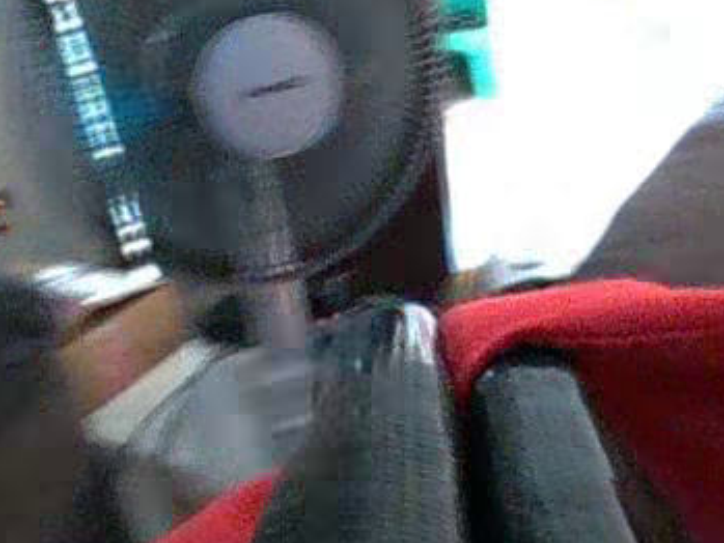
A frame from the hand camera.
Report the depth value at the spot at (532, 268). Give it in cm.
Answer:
~133.0 cm
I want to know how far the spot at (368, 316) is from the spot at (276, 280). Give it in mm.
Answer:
~648 mm
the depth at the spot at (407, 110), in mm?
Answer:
~723 mm
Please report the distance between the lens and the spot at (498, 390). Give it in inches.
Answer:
~2.9 in
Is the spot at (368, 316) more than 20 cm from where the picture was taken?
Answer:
No
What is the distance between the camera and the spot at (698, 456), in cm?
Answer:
~8.4 cm
